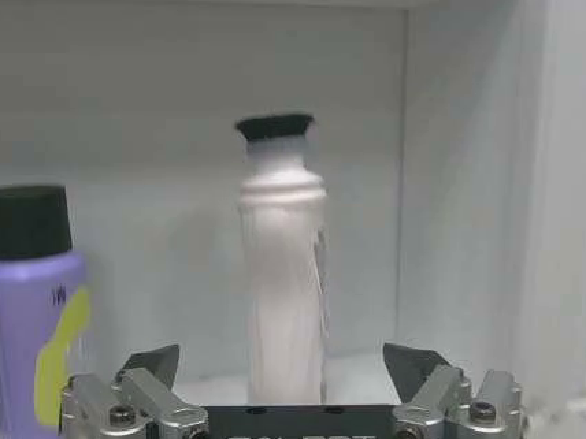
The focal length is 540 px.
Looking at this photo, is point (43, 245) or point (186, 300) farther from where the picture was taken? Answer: Point (186, 300)
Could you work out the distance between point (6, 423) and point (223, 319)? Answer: 126 millimeters
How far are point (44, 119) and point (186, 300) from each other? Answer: 119 millimeters
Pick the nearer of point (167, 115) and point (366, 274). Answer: Point (167, 115)
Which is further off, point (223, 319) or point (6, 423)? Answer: Point (223, 319)
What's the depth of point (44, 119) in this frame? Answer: 254 millimeters
